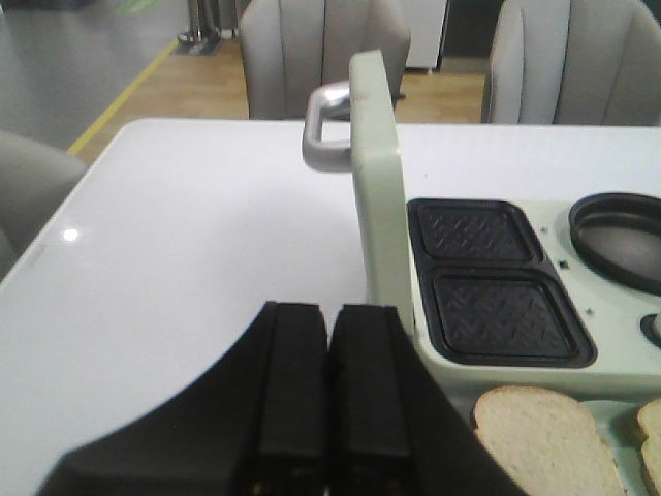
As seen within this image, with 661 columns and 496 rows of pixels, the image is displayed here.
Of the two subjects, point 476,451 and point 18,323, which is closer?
point 476,451

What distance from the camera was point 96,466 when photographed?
0.06 m

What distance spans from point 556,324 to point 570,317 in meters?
0.02

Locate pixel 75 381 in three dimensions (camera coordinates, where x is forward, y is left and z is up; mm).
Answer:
(462, 231, -142)

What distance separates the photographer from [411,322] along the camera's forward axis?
373 mm

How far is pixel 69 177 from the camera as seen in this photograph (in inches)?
29.61

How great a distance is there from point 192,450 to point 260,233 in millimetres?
590

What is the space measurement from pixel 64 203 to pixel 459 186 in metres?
0.55

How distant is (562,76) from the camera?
1.34 m

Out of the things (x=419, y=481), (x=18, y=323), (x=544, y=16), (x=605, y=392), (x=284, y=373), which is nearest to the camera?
(x=419, y=481)

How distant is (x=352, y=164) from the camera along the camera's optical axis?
0.33m

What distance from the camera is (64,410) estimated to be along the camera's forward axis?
438 mm

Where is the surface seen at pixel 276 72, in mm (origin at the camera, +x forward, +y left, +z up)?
(1542, 168, 462)

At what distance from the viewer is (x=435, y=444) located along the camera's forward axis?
72mm

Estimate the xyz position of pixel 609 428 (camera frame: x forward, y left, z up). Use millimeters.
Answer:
(424, -231, -169)

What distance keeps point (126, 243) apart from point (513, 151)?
61.3cm

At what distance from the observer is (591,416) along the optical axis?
39.7cm

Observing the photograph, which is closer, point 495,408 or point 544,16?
point 495,408

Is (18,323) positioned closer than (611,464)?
No

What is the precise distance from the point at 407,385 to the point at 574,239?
0.50 m

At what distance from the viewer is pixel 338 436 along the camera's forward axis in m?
0.07

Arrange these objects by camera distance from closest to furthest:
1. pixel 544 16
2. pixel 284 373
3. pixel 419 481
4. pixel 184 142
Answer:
pixel 419 481 → pixel 284 373 → pixel 184 142 → pixel 544 16
